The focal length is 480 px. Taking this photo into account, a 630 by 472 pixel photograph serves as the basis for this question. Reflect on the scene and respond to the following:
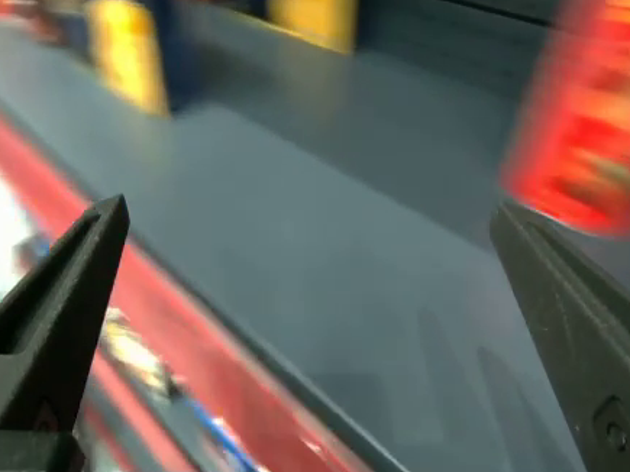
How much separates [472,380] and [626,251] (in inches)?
5.50

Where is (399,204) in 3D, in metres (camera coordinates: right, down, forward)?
(0.054, -0.020, 0.314)

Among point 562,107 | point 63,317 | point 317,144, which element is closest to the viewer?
point 63,317

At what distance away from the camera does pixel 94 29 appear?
391 mm

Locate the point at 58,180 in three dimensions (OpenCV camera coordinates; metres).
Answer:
(-0.185, -0.041, 0.333)

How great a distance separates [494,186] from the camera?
0.329 metres

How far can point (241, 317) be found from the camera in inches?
9.85

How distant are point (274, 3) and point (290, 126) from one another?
19.1 cm

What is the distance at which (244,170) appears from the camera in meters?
0.332

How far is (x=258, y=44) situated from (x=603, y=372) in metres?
0.449

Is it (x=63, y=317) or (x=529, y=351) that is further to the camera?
(x=529, y=351)

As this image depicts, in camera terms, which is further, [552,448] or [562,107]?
[562,107]

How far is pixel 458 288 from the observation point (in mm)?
269

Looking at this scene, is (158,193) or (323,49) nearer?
(158,193)

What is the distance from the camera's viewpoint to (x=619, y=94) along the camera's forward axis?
26.5cm

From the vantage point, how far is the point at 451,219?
0.306 metres

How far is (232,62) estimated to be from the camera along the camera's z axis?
0.439m

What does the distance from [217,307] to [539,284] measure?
0.594 ft

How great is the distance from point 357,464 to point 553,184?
209 mm

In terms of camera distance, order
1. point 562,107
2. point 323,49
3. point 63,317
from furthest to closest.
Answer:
point 323,49, point 562,107, point 63,317

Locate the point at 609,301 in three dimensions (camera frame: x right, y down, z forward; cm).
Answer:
(5.6, 1.2, 9.5)

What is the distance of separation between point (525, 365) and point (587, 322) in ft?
0.544

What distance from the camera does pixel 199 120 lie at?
0.372 metres
